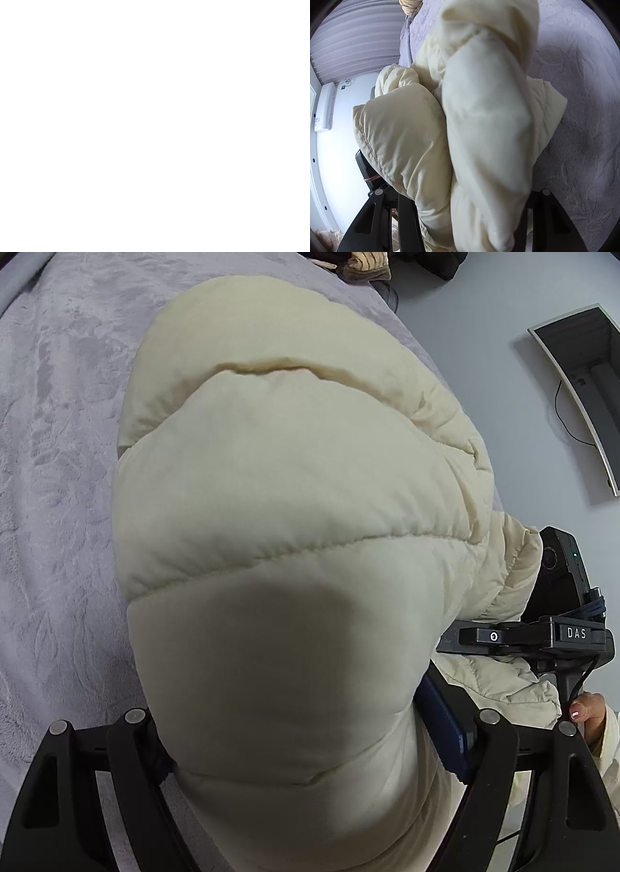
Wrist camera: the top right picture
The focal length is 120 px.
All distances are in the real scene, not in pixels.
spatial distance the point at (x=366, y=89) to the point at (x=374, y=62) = 1.7 feet
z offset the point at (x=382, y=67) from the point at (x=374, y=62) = 0.9 feet
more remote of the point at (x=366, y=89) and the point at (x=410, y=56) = the point at (x=366, y=89)
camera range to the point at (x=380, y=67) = 5.3 feet
